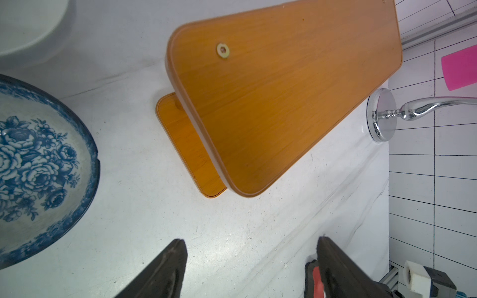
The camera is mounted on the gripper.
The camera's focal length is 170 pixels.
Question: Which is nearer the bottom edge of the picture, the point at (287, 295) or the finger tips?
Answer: The point at (287, 295)

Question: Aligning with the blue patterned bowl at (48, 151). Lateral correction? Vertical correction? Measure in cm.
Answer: 17.5 centimetres left, then 2.0 centimetres up

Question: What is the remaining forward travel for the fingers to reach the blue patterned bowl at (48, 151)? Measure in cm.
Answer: Approximately 6.9 centimetres

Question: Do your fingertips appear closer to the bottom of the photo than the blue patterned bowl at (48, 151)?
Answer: Yes

